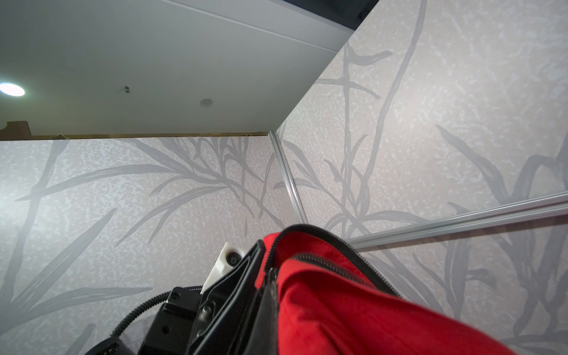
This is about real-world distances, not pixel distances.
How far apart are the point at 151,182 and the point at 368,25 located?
804 millimetres

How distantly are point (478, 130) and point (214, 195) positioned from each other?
754 millimetres

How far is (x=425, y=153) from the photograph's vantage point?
1.620 feet

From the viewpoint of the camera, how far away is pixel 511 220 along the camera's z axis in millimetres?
361

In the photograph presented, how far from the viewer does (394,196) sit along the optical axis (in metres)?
0.565

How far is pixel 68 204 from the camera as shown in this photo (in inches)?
21.76

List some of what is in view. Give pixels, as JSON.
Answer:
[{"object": "ceiling lamp", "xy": [12, 89]}]

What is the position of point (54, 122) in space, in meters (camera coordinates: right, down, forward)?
(-2.031, -0.491, 1.820)

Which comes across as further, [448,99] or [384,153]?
[384,153]

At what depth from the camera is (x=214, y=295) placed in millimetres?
161

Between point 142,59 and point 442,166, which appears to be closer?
point 442,166

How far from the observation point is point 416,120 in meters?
0.501

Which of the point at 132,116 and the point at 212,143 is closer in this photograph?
the point at 212,143

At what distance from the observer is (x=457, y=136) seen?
44.0cm

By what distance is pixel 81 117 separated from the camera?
186.9cm

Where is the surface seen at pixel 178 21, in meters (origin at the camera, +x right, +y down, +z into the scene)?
(-0.701, -1.057, 1.428)

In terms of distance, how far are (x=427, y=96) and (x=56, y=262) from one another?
3.269ft

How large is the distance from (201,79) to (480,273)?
2.201m
